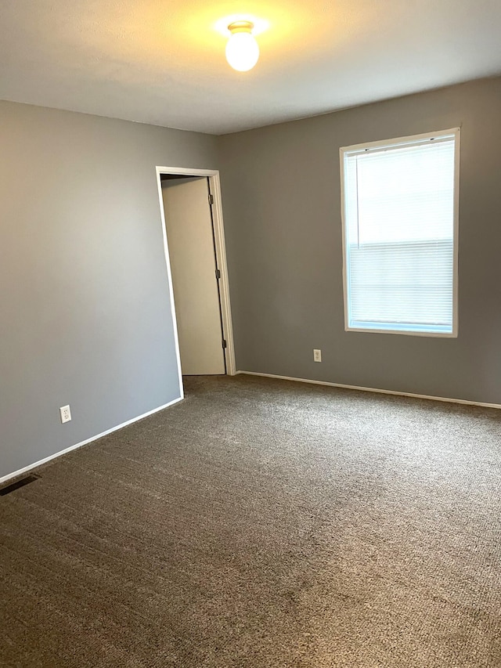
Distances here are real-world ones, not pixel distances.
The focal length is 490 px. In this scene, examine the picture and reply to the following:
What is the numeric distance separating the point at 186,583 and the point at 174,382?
8.07 feet

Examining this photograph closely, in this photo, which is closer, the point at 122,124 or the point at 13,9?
the point at 13,9

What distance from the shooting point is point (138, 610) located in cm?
199

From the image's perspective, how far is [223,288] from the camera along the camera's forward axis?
5008mm

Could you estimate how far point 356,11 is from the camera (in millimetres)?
2121

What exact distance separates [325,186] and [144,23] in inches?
93.5

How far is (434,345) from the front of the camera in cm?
392

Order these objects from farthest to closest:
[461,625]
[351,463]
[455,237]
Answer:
[455,237] → [351,463] → [461,625]

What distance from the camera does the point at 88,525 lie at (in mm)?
2625

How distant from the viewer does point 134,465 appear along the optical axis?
3.28 m

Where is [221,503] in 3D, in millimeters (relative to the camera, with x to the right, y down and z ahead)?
(-161, 953, 2736)

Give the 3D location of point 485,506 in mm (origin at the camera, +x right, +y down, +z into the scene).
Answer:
(1223, 895, 2523)

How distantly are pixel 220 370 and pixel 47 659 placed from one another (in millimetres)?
3527

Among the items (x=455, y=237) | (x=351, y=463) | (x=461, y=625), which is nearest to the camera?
(x=461, y=625)

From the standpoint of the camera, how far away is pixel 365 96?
3588 millimetres

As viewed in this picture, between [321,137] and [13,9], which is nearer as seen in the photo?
[13,9]

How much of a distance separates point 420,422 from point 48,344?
2.74 m

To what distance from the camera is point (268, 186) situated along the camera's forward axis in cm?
453

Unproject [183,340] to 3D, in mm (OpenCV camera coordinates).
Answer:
(-730, 68, 5293)

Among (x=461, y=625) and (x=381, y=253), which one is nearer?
(x=461, y=625)

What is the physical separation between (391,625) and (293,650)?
383mm

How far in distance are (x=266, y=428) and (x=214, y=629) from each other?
6.26 ft

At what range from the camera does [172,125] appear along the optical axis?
412 cm
